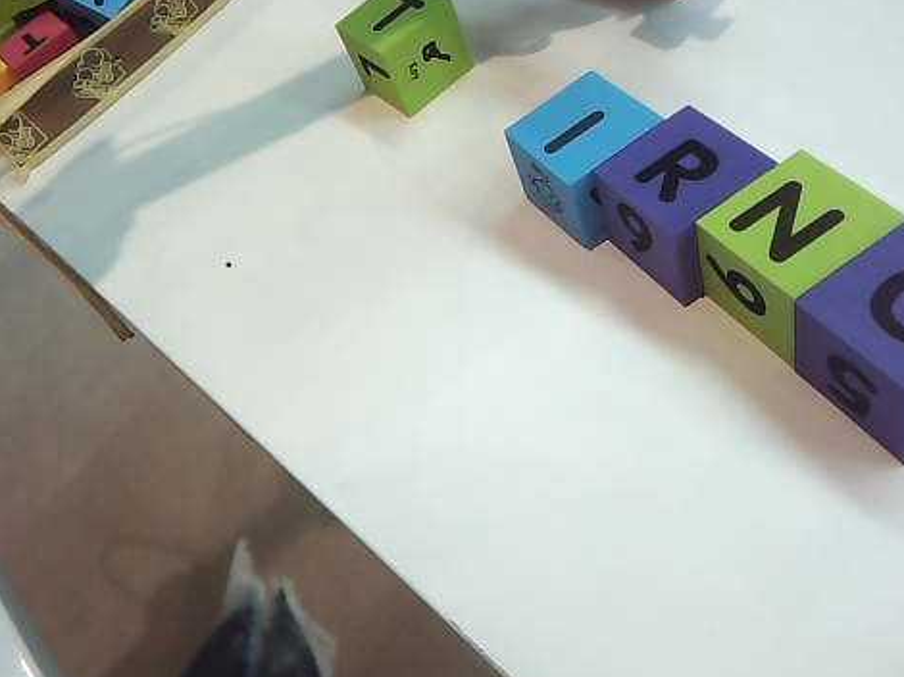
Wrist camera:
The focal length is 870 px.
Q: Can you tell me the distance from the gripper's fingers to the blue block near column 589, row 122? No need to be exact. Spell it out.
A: Three hundred thirty-one millimetres
